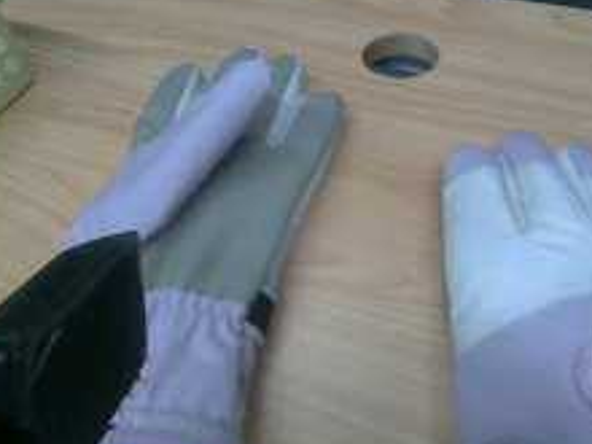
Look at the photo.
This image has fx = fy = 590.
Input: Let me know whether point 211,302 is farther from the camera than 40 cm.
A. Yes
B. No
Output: B.
